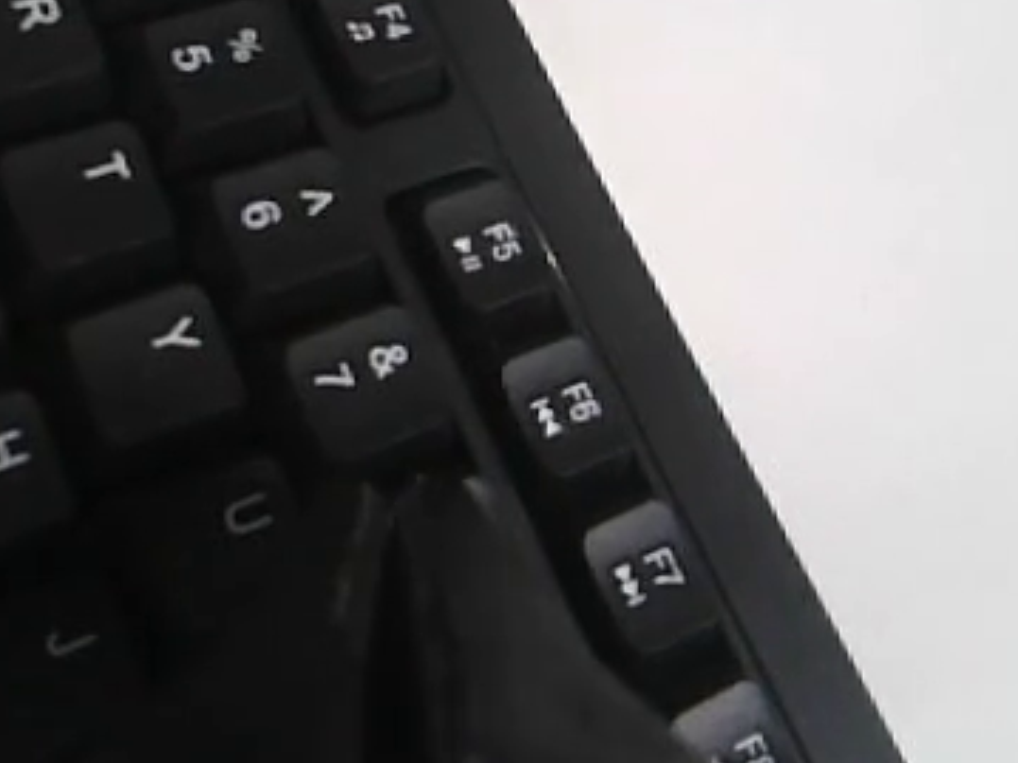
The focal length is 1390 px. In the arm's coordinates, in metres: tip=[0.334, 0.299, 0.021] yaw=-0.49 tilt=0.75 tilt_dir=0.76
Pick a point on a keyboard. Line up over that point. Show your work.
Keyboard: at (26, 157)
Going straight down, the gripper lands at: (349, 667)
Gap right in the image: about -0.034 m
Gap up in the image: about 0.047 m
Image right, in the arm's axes = (cos(yaw), sin(yaw)) = (cos(-0.49), sin(-0.49)) = (0.882, -0.471)
Image up, in the arm's axes = (-sin(yaw), cos(yaw)) = (0.471, 0.882)
Move = gap right * image right + gap up * image up = -0.034 * (0.882, -0.471) + 0.047 * (0.471, 0.882) = (-0.008, 0.057) m
Goal = tip + move = (0.334, 0.299) + (-0.008, 0.057) = (0.326, 0.356) m
Distance to move = sqrt((-0.008)^2 + 0.057^2) = 0.058 m
Lined up before moving (within 0.02 m)? 0.058 >= 0.02, so no
